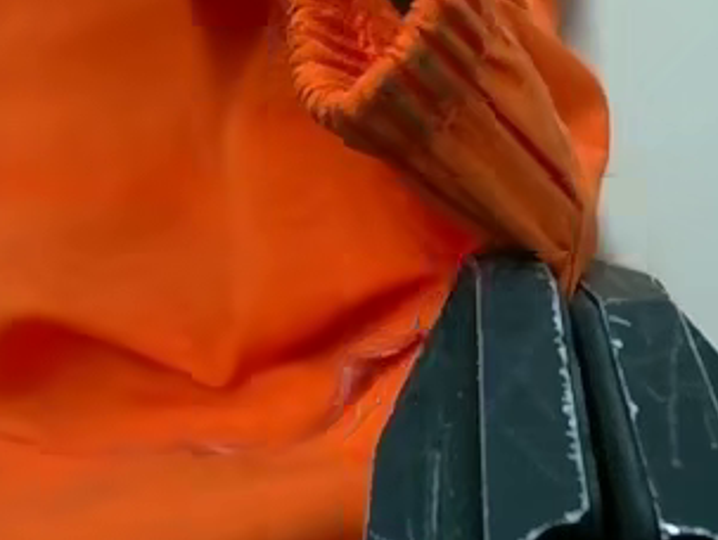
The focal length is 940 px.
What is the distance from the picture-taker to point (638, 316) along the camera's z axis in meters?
0.070

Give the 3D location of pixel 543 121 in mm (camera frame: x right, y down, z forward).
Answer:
(16, -13, 80)

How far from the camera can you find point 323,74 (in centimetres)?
7.6

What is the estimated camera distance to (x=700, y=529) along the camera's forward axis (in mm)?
56

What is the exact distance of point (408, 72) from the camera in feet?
0.233

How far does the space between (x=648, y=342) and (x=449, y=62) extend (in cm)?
2.6

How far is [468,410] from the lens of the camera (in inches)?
2.57

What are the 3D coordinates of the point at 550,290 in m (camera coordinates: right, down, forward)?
(0.015, 0.002, 0.074)

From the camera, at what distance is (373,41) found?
79mm

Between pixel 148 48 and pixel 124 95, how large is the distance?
13mm

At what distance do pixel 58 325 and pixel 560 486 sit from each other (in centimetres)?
14.2

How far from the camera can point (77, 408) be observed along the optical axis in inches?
7.20

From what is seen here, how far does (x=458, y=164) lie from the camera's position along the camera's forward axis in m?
0.077

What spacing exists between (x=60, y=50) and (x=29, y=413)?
0.088 metres

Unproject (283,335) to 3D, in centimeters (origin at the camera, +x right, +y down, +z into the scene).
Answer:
(-1.3, 1.1, 16.6)

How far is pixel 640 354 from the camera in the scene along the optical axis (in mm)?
67

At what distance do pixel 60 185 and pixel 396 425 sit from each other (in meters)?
0.153
